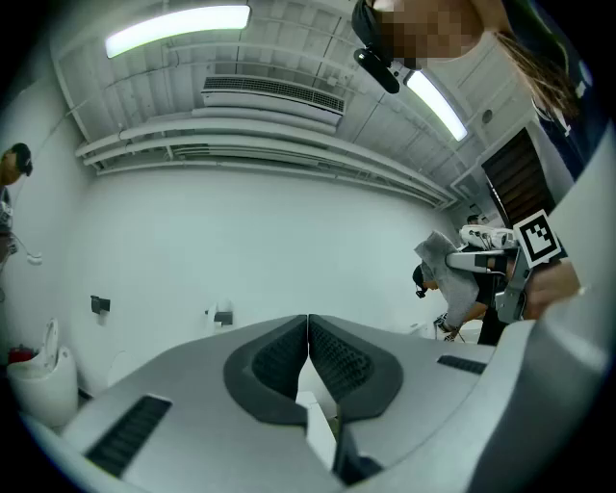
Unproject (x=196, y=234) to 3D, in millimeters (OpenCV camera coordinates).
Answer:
(-1031, -90, 1143)

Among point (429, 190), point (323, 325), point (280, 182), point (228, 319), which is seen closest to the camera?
point (323, 325)

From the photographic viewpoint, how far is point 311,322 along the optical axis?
98 millimetres

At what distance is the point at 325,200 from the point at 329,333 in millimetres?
1760

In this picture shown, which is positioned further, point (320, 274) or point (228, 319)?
point (320, 274)

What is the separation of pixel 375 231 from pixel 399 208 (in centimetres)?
93.2

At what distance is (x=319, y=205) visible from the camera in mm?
1669

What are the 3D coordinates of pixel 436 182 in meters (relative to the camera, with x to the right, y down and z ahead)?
(2.821, -1.373, 2.471)

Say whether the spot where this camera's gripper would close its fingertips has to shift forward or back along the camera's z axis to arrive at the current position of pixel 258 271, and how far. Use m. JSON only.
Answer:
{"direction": "forward", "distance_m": 1.094}

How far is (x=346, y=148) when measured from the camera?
4.777 ft

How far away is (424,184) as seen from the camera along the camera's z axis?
2.230 meters

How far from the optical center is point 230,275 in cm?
111.9

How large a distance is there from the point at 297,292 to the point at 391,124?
7.870 feet

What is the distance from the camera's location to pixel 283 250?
1.340 metres

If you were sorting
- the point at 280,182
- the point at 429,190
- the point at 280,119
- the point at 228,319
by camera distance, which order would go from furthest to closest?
the point at 429,190 > the point at 280,182 > the point at 280,119 > the point at 228,319

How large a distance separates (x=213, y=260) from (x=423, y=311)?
252.0cm

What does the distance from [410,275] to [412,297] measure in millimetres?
283

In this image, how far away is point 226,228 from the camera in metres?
1.252

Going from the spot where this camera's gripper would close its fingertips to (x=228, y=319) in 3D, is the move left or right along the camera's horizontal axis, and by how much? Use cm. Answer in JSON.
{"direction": "left", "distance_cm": 62.1}

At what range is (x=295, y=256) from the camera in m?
1.353

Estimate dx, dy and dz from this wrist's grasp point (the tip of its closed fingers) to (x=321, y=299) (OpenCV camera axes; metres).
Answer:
(0.108, 0.452, 1.157)

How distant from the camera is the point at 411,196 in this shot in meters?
2.585

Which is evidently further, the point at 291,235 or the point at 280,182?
the point at 280,182

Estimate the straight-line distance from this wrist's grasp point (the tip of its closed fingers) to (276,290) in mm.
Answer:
1168

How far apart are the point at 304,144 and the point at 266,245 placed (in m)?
1.149

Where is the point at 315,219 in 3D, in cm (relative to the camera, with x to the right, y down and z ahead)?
(6.6, -27.8, 157.8)

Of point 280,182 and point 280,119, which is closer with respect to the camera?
point 280,119
